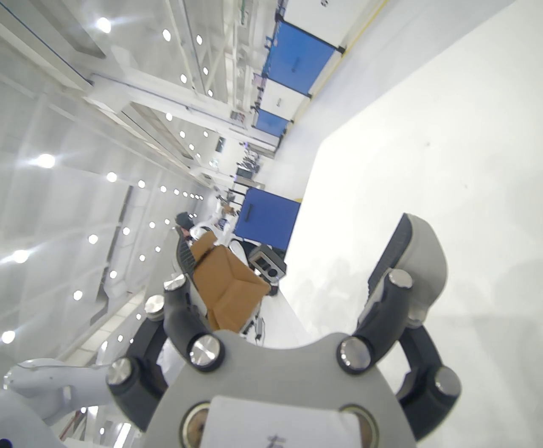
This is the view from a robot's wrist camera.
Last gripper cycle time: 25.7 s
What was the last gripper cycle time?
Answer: 25.7 s
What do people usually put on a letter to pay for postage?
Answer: A postage stamp
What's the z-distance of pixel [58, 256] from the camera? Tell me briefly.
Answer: The depth is 3.7 metres.
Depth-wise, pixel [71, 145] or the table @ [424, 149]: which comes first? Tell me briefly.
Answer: The table @ [424, 149] is in front.
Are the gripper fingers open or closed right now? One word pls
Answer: Open
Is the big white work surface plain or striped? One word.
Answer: Plain
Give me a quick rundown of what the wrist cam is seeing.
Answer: The view is tilted, with a two-fingered gripper in the foreground next to a broad white surface. Behind it is a large, bright indoor space with rows of ceiling lights, blue and white panels, and a brown cardboard box. Part of a white robot arm shows at the lower left.
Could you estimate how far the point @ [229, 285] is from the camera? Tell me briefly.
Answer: 0.2 metres, roughly.
